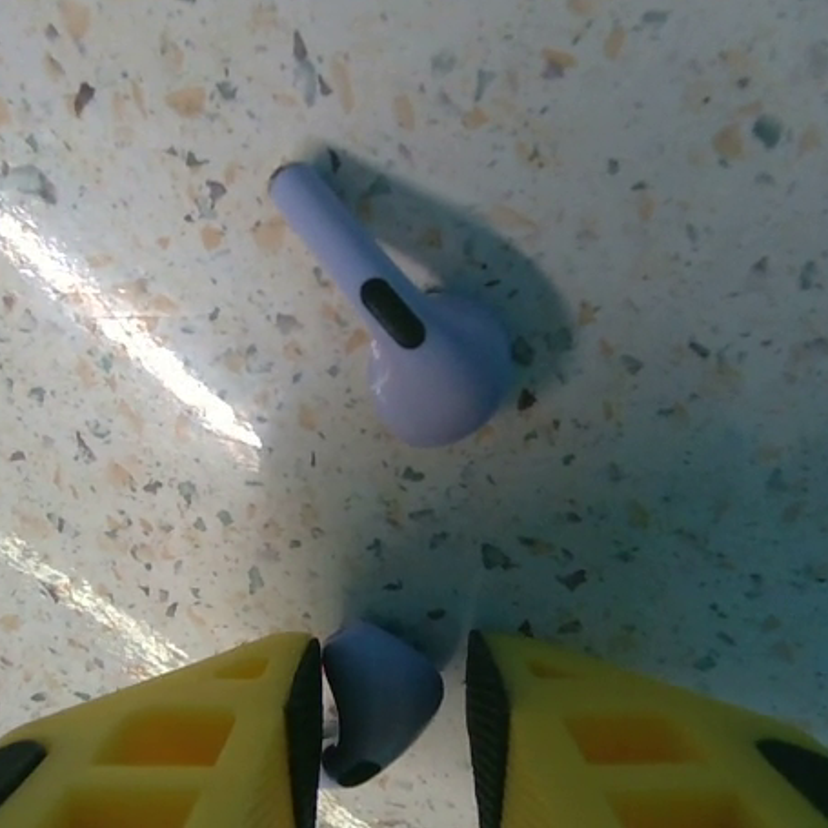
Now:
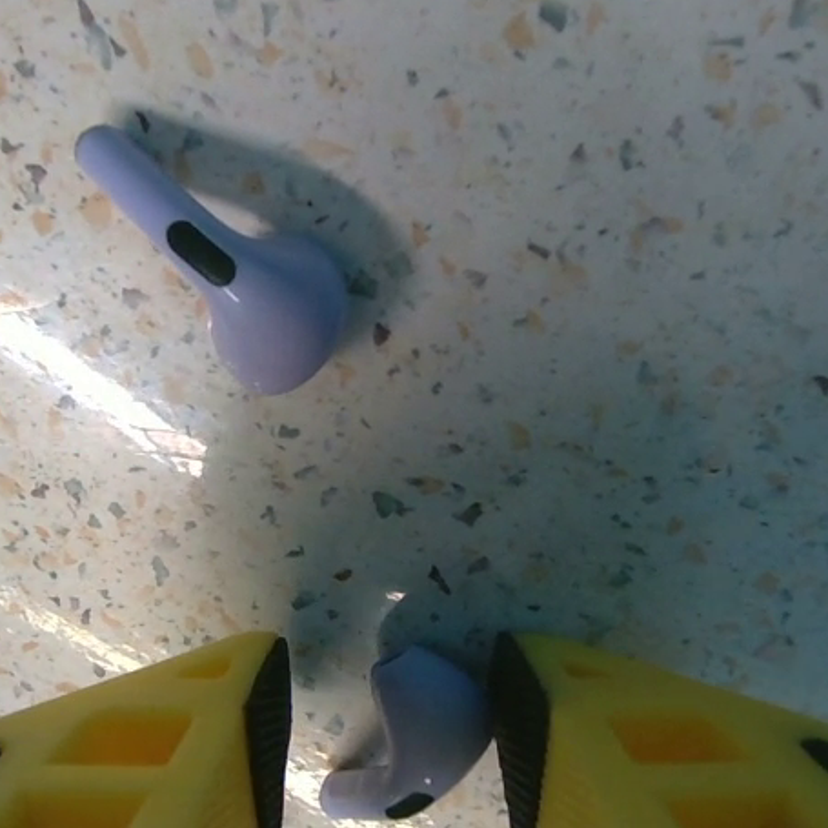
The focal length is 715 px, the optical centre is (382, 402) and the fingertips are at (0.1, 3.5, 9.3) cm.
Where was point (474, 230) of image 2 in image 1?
[640, 319]
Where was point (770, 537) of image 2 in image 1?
out of view
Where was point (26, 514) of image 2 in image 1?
[134, 505]
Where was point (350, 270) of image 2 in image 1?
[511, 337]
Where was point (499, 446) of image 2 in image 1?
[617, 522]
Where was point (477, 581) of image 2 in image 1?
[565, 641]
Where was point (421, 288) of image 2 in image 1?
[575, 364]
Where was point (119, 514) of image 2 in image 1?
[226, 521]
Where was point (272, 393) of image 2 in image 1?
[418, 446]
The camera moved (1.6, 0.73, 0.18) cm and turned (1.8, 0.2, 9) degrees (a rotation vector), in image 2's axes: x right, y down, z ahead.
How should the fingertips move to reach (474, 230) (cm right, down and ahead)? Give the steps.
Same point in image 1: (640, 319)
Lens distortion: small
With the camera's turn undone = (640, 319) rotated by (-1.8, -0.2, -9) degrees = (622, 303)
Shift in x = 622 - 474 = 148 px
Pixels from centre = 622 - 382 = 240 px
Depth = (focal length · move right - pixels from centre · move ahead) / shift = (715 · 1.6 - 240 · 0.18) / 148 = (1144 - 43.2) / 148 = 1100.8 / 148 = 7.4 cm
Right of the camera = (x - centre x) · depth / focal length = (474 - 382) · 7.4 / 715 = 1.0 cm
Down from the camera = (y - centre y) · depth / focal length = (230 - 402) · 7.4 / 715 = -1.8 cm
From the fingertips = (right, down, depth) - fingertips = (1.0, -1.8, 7.4) - (0.1, 3.5, 9.3) = (0.9, -5.3, -1.9) cm
If I closed now, would that point be between the fingertips? no
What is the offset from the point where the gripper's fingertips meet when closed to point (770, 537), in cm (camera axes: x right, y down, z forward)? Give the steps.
Same point in image 1: out of view, so can't triangulate
Estimated depth ≈ 8.1 cm
Right of the camera = (x - centre x) · depth / focal length = (770 - 382) · 8.1 / 715 = 4.4 cm
Down from the camera = (y - centre y) · depth / focal length = (537 - 402) · 8.1 / 715 = 1.5 cm
From the fingertips = (right, down, depth) - fingertips = (4.4, 1.5, 8.1) - (0.1, 3.5, 9.3) = (4.3, -2.0, -1.2) cm
If I closed now, would that point be between the fingertips? no
